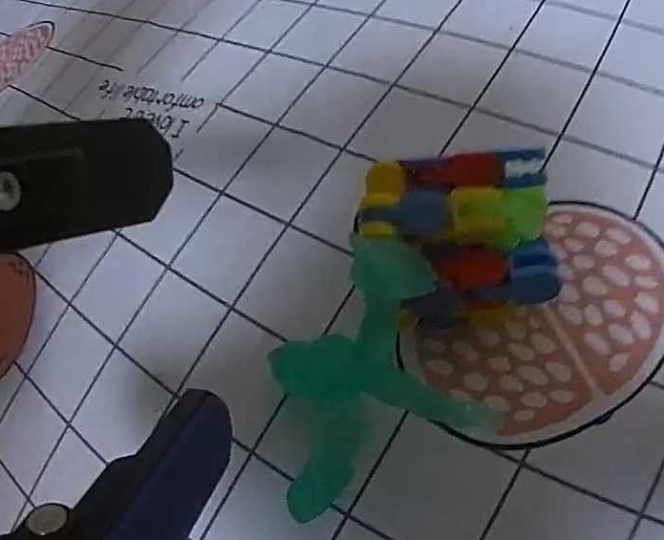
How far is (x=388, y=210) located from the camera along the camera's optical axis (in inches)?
4.64

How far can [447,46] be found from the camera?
0.189 m

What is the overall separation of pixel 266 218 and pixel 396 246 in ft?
0.236

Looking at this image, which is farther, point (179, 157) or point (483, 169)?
point (179, 157)

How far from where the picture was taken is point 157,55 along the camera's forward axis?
0.793 feet

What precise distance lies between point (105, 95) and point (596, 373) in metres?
0.223

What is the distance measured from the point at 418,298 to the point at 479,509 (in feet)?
0.163

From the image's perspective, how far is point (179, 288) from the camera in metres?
0.175

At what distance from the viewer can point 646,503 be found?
0.107 m

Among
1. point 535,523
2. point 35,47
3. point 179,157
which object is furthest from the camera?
point 35,47

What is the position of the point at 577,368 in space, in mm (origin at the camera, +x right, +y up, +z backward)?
(56, -24, -127)

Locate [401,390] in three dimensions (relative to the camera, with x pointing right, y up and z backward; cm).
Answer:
(1.4, -2.5, -11.8)

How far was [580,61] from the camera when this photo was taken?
0.169 metres

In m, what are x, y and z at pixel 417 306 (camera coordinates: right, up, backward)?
(0.017, -0.007, -0.119)

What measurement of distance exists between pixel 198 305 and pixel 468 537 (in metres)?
0.098

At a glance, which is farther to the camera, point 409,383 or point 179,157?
point 179,157

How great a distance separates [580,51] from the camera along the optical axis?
0.559 feet

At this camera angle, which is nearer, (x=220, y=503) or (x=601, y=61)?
(x=220, y=503)

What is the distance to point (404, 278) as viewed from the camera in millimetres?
113

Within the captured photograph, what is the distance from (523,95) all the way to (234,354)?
0.115 m

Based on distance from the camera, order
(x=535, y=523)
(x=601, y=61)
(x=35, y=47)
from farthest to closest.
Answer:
(x=35, y=47), (x=601, y=61), (x=535, y=523)

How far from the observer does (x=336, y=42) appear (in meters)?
0.207

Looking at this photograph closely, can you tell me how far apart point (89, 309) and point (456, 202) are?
130 millimetres
